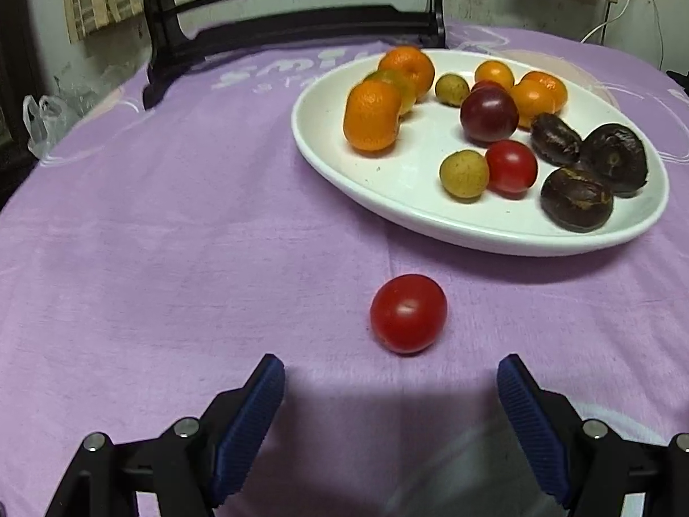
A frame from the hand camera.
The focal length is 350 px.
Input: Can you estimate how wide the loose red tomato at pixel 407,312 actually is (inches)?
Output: 1.1
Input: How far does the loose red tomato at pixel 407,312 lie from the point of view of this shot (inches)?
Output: 4.9
